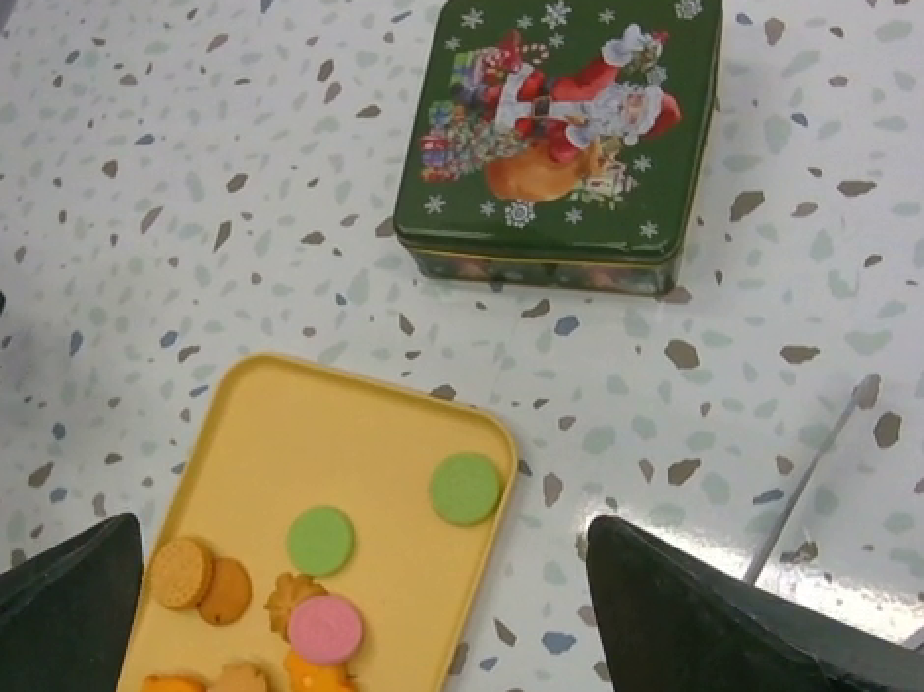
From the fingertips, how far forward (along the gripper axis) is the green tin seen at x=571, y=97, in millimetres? about 361 mm
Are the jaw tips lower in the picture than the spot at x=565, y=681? no
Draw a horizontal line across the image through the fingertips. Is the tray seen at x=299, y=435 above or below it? above
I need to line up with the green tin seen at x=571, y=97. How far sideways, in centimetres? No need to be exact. right by 12 cm
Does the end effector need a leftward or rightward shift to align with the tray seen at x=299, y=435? left
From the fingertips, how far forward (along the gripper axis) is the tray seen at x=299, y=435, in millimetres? about 259 mm
